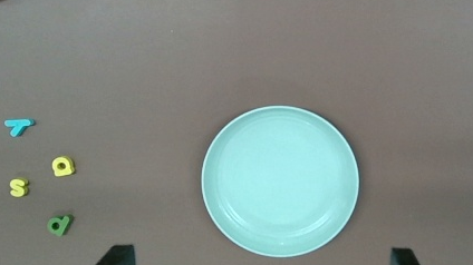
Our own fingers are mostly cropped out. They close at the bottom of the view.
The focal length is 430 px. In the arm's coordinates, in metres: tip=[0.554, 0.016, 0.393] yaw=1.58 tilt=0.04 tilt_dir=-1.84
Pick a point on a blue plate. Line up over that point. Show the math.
Blue plate: pixel (281, 174)
Spot straight below the gripper: (296, 116)
Gap right in the picture ≈ -0.021 m
Gap up in the picture ≈ -0.077 m
Picture right, in the arm's axes = (cos(yaw), sin(yaw)) = (cos(1.58), sin(1.58)) = (-0.009, 1.000)
Picture up, in the arm's axes = (-sin(yaw), cos(yaw)) = (-1.000, -0.009)
Move = gap right * picture right + gap up * picture up = -0.021 * (-0.009, 1.000) + (-0.077) * (-1.000, -0.009) = (0.077, -0.020) m
Goal = tip + move = (0.554, 0.016) + (0.077, -0.020) = (0.631, -0.004) m
Distance to move = sqrt(0.077^2 + (-0.020)^2) = 0.080 m
Lined up before moving (within 0.02 m)? 0.080 >= 0.02, so no
